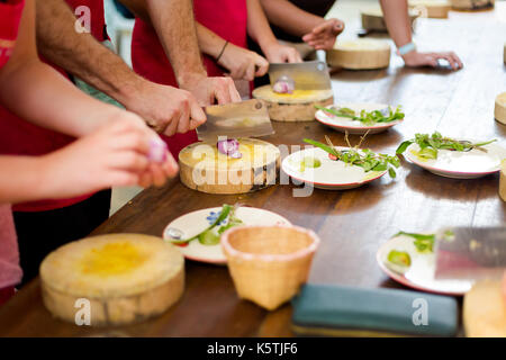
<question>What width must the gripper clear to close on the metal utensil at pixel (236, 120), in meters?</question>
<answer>0.080 m</answer>
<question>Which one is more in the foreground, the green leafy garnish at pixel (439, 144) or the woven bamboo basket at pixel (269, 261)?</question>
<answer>The woven bamboo basket</answer>
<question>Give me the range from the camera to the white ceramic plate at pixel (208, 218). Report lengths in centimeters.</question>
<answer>173.7 cm</answer>
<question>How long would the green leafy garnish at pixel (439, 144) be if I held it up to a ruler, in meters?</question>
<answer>0.231 m</answer>
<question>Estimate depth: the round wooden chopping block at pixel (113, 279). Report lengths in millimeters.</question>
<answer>1446 mm</answer>
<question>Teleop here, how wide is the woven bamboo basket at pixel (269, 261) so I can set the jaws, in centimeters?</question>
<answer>14.1 cm</answer>
